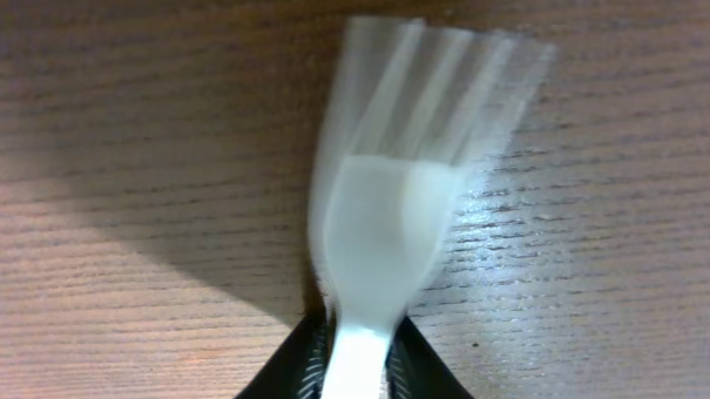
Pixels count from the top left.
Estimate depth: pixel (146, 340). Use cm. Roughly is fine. 10 cm.
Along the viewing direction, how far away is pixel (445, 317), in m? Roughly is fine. 0.09 m.
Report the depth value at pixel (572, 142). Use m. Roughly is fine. 0.07 m.
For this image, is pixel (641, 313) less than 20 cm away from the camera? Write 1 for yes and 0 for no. 1
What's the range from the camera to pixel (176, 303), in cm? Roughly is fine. 9 cm.
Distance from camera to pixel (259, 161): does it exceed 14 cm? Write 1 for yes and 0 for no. 0
